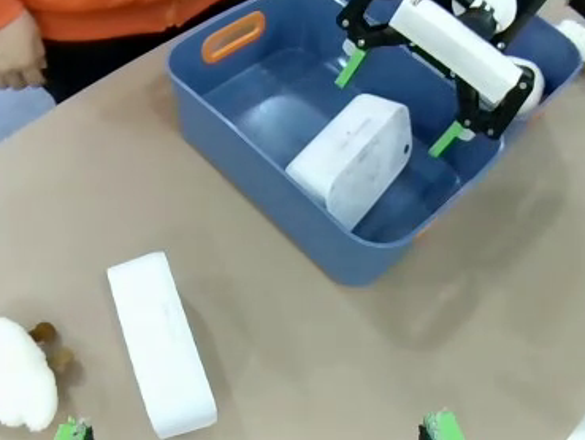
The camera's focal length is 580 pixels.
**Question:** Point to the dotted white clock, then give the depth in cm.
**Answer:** No dotted white clock in this image

**Question:** dist point (157, 208) to the basket at (260, 177), in cm?
**Answer:** 11.0

